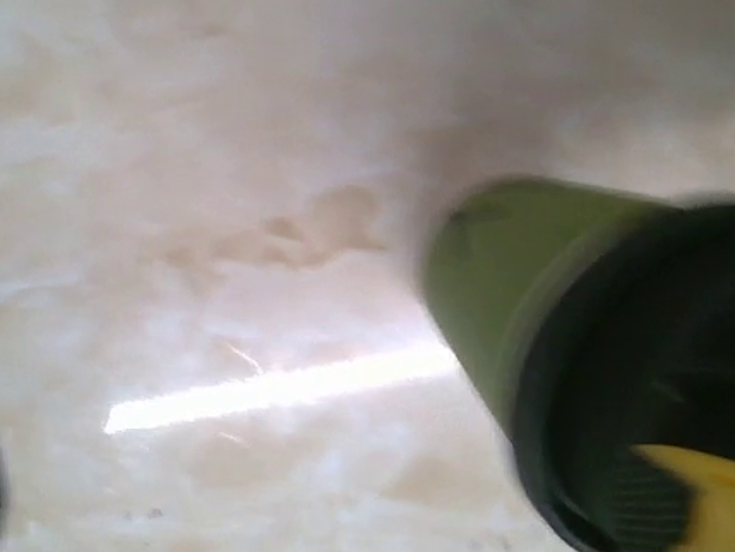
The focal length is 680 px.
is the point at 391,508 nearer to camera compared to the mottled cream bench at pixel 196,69 no
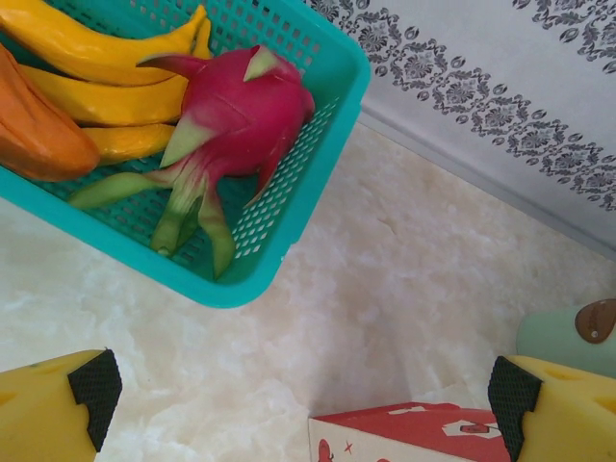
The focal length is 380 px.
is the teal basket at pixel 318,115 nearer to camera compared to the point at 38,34 no
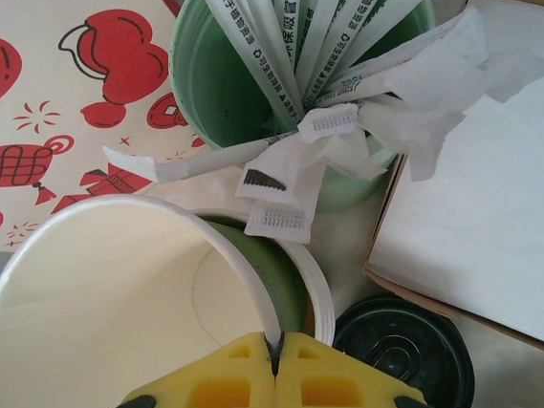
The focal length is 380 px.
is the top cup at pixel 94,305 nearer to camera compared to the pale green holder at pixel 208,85 yes
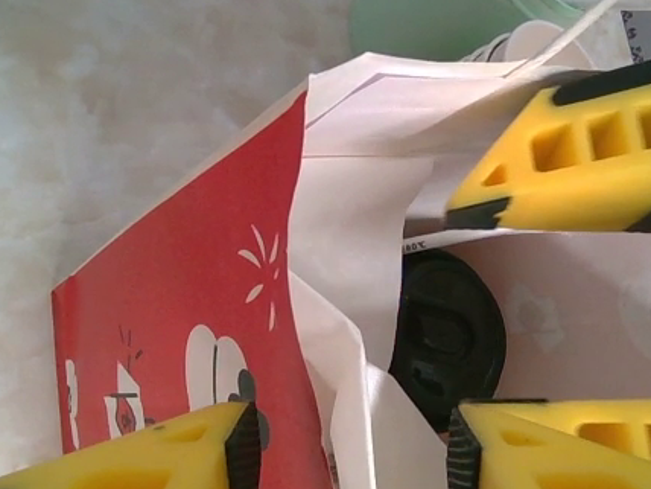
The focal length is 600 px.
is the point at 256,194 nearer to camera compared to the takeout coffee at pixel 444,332 yes
